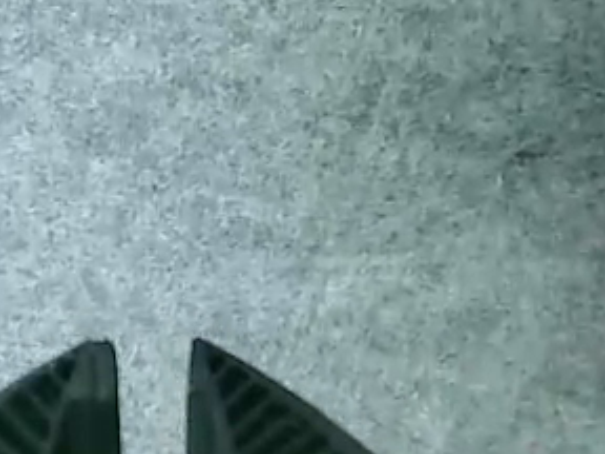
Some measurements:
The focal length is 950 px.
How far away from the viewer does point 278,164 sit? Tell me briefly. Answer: The distance between the lens and point 278,164 is 0.227 m.
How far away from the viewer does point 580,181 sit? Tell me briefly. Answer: The distance between the lens and point 580,181 is 0.238 m.
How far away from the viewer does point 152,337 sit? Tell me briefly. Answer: The distance between the lens and point 152,337 is 0.222 m.
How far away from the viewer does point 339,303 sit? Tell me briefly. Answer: The distance between the lens and point 339,303 is 0.234 m.
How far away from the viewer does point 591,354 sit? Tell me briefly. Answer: The distance between the lens and point 591,354 is 0.244 m.
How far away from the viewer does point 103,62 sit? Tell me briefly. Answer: The distance between the lens and point 103,62 is 0.214 m.
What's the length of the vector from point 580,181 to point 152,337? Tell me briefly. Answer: The actual distance between point 580,181 and point 152,337 is close to 0.107 m.
